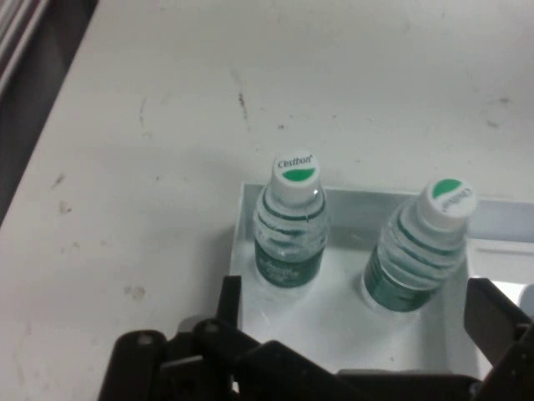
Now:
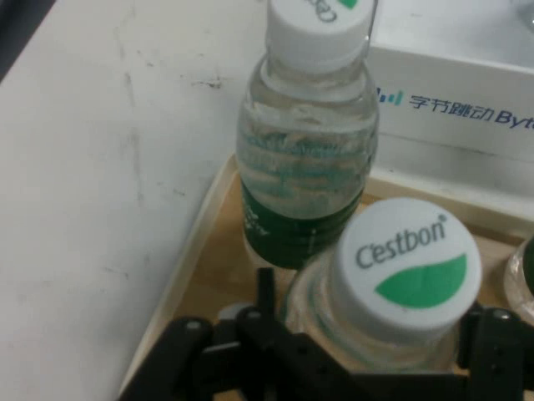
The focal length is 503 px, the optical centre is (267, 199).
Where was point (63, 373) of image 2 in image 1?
out of view
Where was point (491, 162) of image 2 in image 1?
out of view
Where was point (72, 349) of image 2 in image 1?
out of view
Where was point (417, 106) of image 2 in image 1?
out of view
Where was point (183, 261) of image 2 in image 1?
out of view
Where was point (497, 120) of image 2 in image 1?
out of view
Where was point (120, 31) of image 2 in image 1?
[19, 349]
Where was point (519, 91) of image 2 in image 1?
out of view
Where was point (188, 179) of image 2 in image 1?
out of view
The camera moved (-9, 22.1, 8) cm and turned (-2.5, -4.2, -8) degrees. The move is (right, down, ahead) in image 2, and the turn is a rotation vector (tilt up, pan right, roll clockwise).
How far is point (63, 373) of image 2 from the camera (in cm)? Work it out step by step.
Same point in image 1: out of view, so can't triangulate
Depth by eye ≈ 28.9 cm
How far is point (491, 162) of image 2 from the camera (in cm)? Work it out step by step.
Same point in image 1: out of view, so can't triangulate
Depth by eye ≈ 34.6 cm
